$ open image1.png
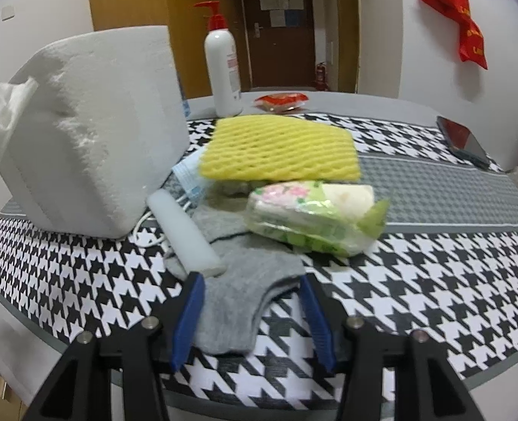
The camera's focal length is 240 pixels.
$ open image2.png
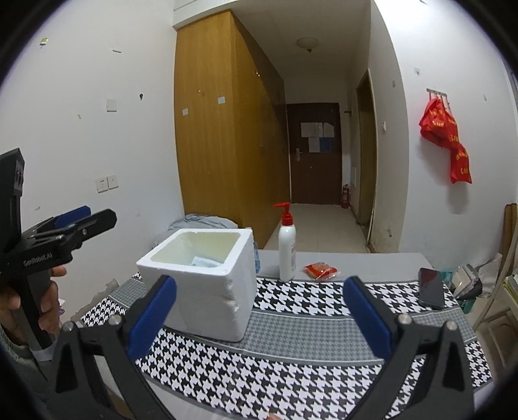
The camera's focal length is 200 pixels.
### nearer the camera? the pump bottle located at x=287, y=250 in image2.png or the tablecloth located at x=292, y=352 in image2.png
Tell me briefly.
The tablecloth, it seems.

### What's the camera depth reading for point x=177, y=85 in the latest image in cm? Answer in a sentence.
Point x=177, y=85 in the latest image sits about 138.2 cm away.

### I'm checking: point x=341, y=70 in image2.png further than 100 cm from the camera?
Yes

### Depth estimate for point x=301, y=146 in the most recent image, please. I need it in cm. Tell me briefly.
363.4 cm, roughly.

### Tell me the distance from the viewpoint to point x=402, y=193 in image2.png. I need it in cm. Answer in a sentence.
I'd say 115.4 cm.

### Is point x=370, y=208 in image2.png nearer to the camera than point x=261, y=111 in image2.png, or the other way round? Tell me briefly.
Closer: point x=261, y=111 in image2.png

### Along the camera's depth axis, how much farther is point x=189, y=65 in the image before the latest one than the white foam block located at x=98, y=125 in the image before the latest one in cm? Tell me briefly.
Roughly 119.0 cm.

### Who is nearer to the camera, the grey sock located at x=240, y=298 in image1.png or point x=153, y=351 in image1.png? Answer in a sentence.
Point x=153, y=351 in image1.png is nearer the lens.

